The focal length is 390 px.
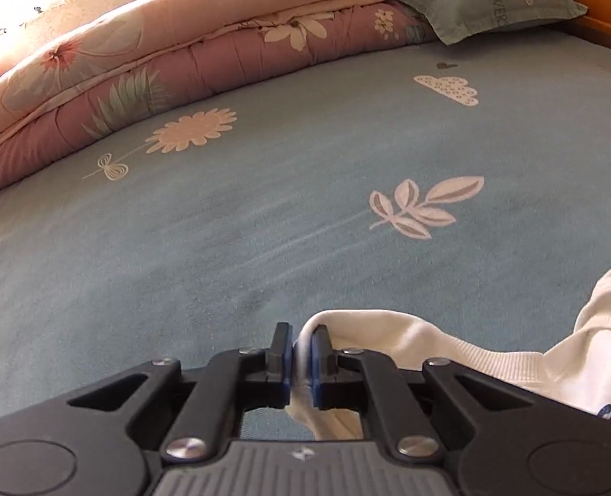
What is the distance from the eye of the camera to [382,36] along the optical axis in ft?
2.280

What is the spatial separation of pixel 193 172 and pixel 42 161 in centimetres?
40.4

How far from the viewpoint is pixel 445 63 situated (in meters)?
0.609

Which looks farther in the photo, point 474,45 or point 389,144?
point 474,45

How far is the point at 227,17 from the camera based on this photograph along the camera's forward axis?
2.068 feet

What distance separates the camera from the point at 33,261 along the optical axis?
397 mm

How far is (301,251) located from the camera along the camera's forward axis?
1.088 ft

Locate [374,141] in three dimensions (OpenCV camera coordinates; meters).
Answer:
(0.080, -0.124, 0.442)

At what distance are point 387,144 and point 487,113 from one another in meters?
0.152

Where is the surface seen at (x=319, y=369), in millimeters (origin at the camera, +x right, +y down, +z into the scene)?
(4, 34, 108)

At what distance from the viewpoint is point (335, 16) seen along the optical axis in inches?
26.91

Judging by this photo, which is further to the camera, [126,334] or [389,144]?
[389,144]

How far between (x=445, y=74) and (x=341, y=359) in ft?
1.942

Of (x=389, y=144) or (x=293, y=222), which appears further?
(x=389, y=144)

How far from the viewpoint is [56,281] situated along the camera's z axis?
1.182ft

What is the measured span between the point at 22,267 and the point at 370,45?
71.3cm

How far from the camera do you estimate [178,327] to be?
29.2 cm

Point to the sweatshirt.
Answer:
(491,358)
